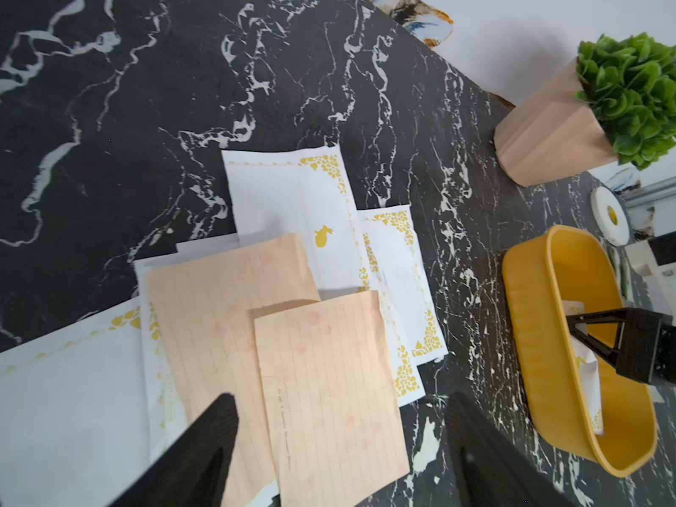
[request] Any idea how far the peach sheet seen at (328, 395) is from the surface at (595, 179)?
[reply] about 0.731 m
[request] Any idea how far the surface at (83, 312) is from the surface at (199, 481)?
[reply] about 0.148 m
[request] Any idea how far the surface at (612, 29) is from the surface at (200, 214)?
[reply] about 0.585 m
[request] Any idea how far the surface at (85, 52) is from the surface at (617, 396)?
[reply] about 0.617 m
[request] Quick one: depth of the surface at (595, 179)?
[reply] about 0.600 m
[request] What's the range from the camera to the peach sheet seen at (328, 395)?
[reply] about 0.211 m
